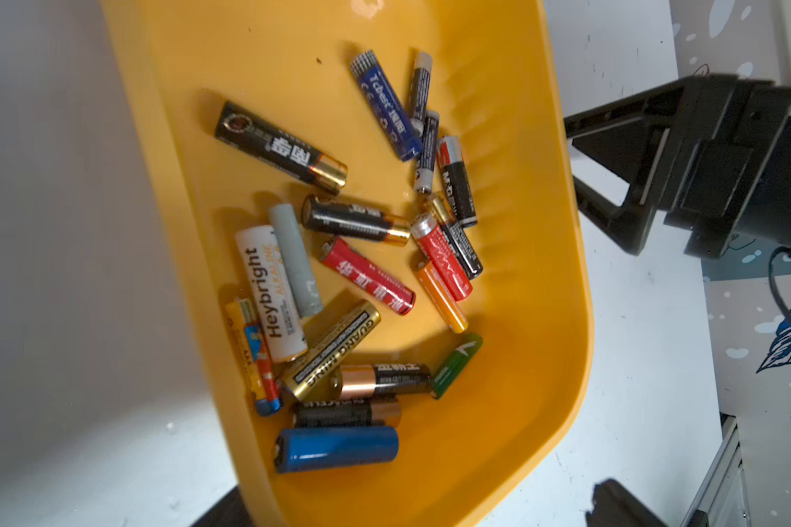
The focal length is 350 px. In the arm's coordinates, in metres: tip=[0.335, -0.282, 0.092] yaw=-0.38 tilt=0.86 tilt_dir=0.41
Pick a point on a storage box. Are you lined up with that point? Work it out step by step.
Storage box: pixel (476, 477)
Going straight down, the gripper lands at: (347, 448)
Gap right in the image: about 0.042 m
Gap up in the image: about -0.012 m
Image right, in the arm's axes = (cos(yaw), sin(yaw)) = (cos(-0.38), sin(-0.38)) = (0.929, -0.371)
Image up, in the arm's axes = (-sin(yaw), cos(yaw)) = (0.371, 0.929)
Move = gap right * image right + gap up * image up = 0.042 * (0.929, -0.371) + (-0.012) * (0.371, 0.929) = (0.035, -0.027) m
Target = tip + move = (0.335, -0.282) + (0.035, -0.027) = (0.370, -0.309) m
Length of the move = sqrt(0.035^2 + (-0.027)^2) = 0.044 m
Lined up (within 0.02 m)? 0.044 >= 0.02, so no
